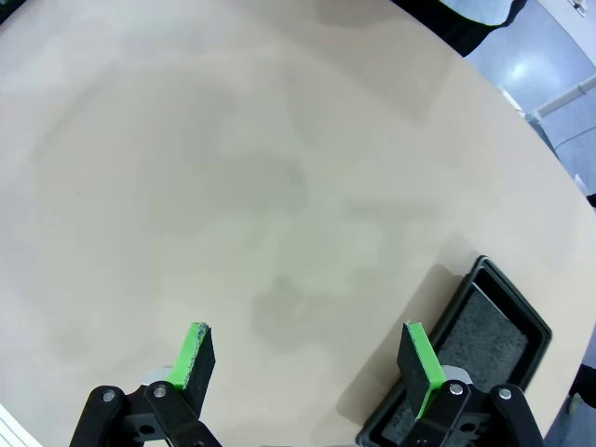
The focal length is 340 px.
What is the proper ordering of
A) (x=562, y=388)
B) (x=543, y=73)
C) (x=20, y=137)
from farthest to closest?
(x=543, y=73) > (x=562, y=388) > (x=20, y=137)

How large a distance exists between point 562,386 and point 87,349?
1.661 ft

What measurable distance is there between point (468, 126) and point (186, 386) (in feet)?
1.094

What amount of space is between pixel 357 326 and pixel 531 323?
0.600ft

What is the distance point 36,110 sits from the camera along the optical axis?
0.232 metres

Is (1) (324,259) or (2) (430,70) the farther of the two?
(2) (430,70)

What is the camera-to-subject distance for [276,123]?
0.267 m

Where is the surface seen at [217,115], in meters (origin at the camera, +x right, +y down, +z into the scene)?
(-0.067, -0.094, 0.260)

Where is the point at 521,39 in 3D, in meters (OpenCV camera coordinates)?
(1.473, -1.261, 1.613)

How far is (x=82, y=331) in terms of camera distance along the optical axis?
21.9cm

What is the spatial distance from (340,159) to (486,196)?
6.05 inches

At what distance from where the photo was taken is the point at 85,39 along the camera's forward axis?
249 mm

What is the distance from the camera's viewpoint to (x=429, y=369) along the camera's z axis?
9.7cm

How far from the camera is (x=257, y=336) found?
243 mm

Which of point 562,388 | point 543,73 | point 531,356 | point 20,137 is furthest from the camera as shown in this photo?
point 543,73

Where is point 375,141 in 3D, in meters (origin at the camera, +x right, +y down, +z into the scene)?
(0.067, -0.077, 0.280)

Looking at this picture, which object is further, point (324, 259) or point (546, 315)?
point (546, 315)

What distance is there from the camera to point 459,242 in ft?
0.922

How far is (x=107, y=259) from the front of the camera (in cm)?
23.1

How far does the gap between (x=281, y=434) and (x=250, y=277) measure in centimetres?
13.1

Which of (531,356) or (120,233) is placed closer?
(120,233)

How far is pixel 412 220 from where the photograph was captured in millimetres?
276

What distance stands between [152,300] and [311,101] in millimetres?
209
